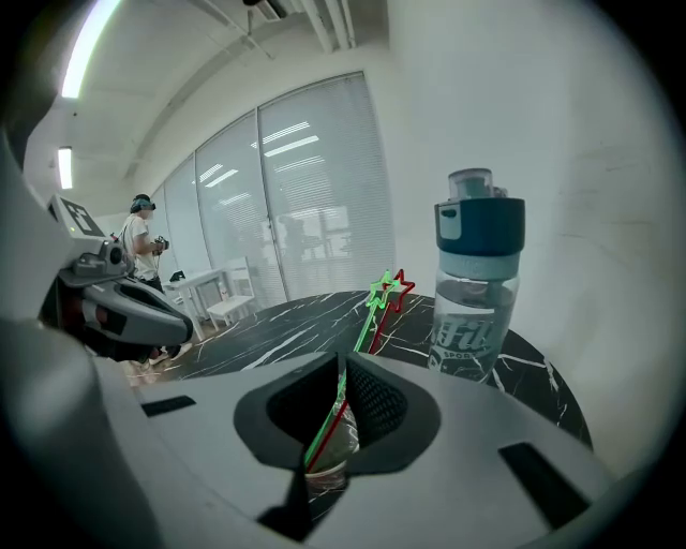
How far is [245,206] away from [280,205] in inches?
16.68

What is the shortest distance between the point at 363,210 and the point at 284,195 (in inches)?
28.60

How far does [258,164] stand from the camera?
50.50 inches

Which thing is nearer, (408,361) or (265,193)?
(408,361)

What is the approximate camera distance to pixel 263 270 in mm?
1621

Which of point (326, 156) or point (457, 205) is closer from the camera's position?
point (457, 205)

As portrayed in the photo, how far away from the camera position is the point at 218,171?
54.88 inches

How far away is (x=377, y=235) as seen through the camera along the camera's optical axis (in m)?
1.249

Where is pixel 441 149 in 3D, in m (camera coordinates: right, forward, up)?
(0.703, 0.870, 0.876)

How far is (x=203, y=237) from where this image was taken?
170.1 centimetres

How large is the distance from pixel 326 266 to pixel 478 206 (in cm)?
138.3

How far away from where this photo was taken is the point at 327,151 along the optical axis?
113.4cm

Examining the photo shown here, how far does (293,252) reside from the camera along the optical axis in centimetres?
148.3

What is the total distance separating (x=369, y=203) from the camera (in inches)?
46.90

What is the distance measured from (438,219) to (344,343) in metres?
0.298

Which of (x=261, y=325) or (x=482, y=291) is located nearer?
(x=482, y=291)

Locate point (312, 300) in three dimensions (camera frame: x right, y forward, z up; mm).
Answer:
(-103, 567, -97)

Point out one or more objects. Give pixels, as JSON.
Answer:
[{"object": "red star-topped plastic stick", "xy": [390, 307]}]
